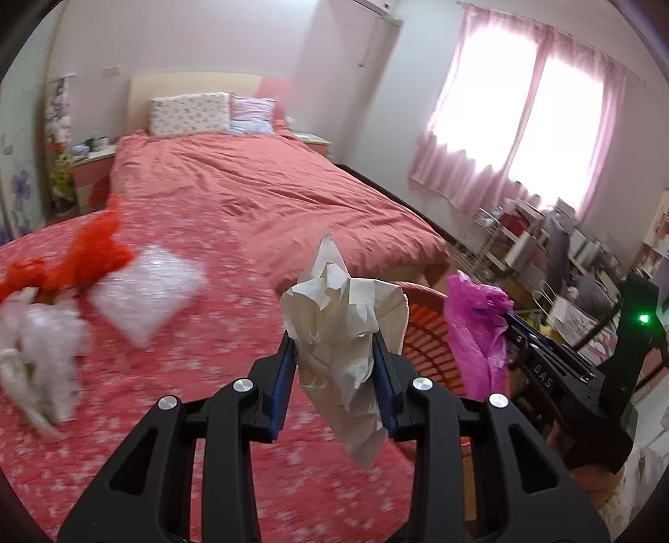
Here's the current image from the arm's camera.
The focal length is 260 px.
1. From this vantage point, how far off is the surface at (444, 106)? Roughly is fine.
2.0 m
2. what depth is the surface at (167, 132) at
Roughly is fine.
1.5 m
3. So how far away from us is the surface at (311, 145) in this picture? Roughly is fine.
2.4 m
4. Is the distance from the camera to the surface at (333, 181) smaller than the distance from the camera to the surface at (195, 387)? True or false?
false
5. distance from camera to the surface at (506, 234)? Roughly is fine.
1.6 m
